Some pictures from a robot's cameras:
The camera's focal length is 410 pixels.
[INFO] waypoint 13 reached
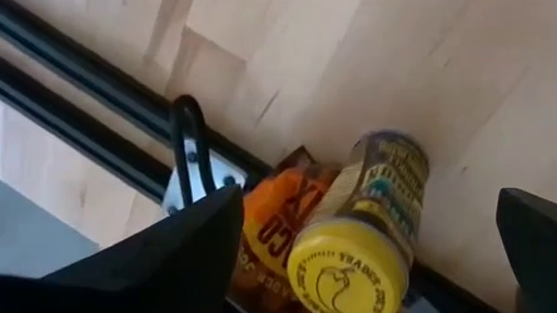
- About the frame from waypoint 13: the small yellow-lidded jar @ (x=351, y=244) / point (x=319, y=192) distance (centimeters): 8.0
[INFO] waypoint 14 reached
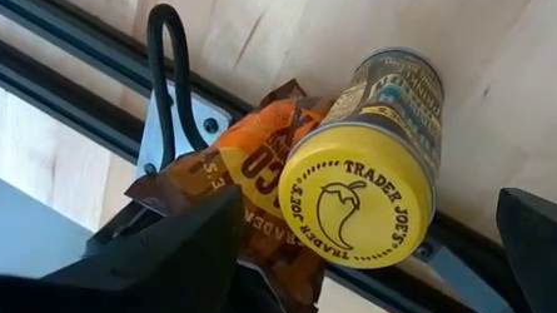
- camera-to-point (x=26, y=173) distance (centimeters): 36.5
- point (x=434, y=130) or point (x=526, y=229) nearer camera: point (x=526, y=229)
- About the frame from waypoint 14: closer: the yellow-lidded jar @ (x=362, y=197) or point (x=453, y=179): yellow-lidded jar @ (x=362, y=197)
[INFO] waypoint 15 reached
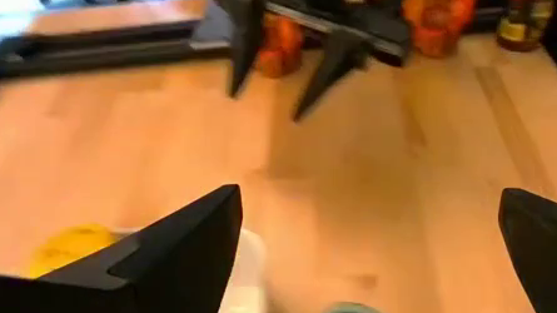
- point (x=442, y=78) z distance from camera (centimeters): 43.9
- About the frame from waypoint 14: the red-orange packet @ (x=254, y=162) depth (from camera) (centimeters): 16.6
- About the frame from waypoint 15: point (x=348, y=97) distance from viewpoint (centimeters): 44.7
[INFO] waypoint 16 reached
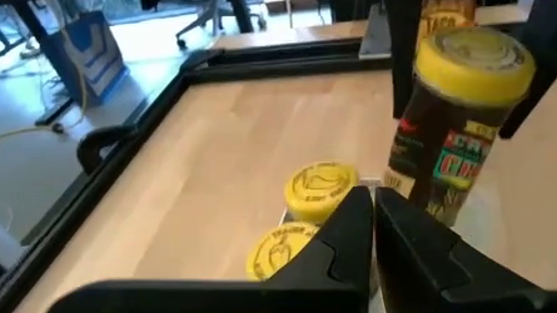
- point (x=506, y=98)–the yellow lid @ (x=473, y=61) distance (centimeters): 2.0
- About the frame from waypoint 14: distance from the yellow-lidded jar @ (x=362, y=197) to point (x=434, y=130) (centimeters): 5.6
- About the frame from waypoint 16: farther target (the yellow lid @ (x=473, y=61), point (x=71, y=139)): point (x=71, y=139)
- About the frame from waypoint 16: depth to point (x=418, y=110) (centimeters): 17.1
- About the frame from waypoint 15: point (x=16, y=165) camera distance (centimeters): 47.0
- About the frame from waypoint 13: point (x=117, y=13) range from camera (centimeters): 28.5
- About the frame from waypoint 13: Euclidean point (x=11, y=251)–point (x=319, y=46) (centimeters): 248.2
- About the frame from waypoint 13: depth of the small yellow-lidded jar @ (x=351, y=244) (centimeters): 15.8
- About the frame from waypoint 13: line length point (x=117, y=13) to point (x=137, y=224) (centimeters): 18.5
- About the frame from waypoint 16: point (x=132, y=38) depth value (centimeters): 345.7
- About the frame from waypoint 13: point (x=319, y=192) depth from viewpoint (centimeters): 23.7
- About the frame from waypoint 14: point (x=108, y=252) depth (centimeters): 7.3
